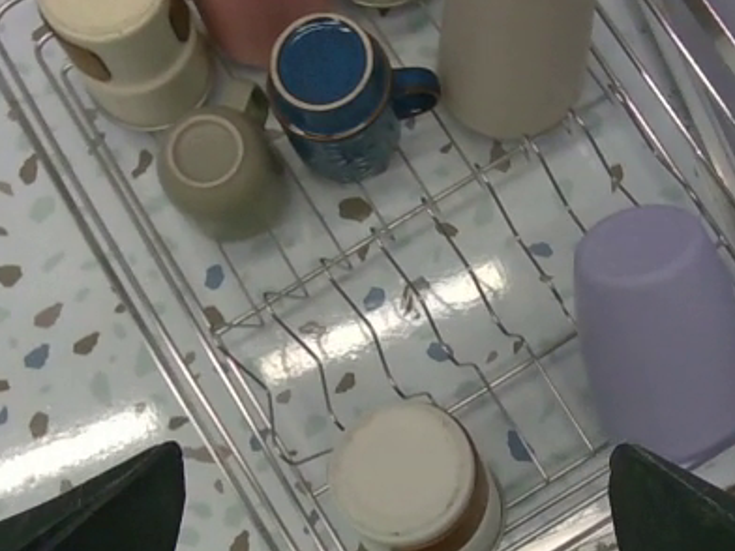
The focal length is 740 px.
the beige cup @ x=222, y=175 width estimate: 6 cm
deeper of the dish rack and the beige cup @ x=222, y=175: The dish rack
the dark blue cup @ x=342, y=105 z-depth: 35 cm
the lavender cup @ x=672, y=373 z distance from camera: 31 cm
